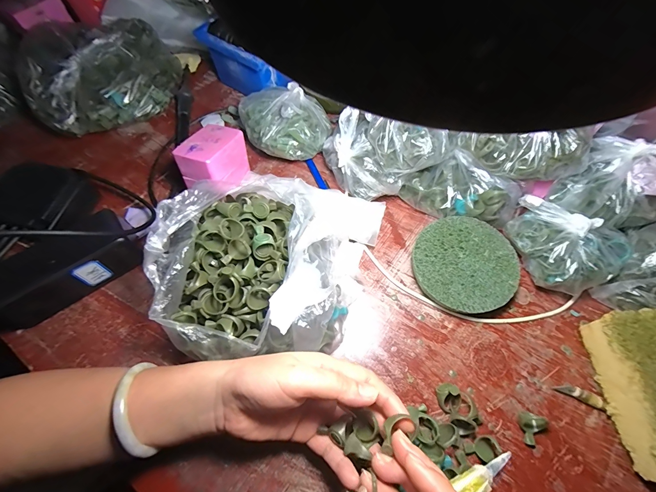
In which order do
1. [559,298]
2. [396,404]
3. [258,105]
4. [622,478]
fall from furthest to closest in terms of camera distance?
[258,105], [559,298], [622,478], [396,404]

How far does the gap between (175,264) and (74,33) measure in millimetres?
420

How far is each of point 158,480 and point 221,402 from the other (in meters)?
0.11

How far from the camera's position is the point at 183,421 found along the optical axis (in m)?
0.23

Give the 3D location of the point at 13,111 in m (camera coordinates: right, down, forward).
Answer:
(-0.449, -0.192, 0.435)

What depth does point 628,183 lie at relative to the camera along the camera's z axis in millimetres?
299

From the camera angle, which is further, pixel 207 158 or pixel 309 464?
pixel 207 158

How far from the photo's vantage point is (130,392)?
0.776 ft

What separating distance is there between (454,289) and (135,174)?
0.42 meters

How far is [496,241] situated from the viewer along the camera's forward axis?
0.34 metres

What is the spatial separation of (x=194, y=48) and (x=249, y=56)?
0.22m

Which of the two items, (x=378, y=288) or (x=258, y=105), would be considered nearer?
(x=378, y=288)

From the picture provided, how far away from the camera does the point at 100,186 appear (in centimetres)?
37.9

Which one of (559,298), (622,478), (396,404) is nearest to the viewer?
(396,404)

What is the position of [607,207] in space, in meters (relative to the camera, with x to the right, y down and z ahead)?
(0.287, -0.039, 0.314)

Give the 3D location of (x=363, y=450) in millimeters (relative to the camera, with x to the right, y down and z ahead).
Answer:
(27, 155, 230)

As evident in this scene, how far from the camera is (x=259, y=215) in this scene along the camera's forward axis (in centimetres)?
31.0

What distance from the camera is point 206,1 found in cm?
48.6

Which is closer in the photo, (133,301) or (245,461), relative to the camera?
(245,461)

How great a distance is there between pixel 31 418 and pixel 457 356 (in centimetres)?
36.1

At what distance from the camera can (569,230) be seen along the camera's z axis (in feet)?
1.01

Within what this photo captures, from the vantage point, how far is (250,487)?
10.29 inches

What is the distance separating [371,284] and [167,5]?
57.8cm
